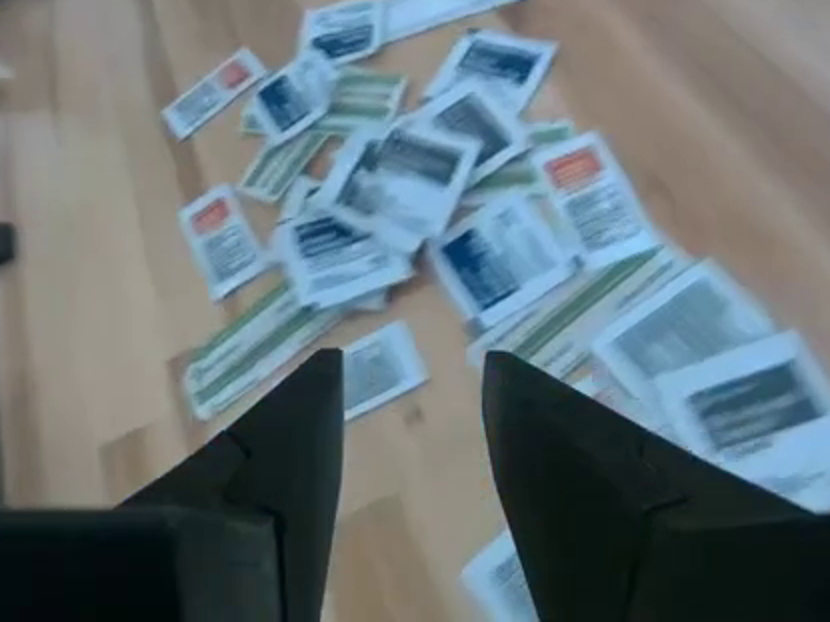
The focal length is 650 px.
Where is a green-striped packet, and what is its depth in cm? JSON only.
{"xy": [279, 165], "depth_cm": 33.7}
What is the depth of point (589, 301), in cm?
25.3
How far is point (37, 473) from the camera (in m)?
0.308
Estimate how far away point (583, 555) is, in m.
0.071
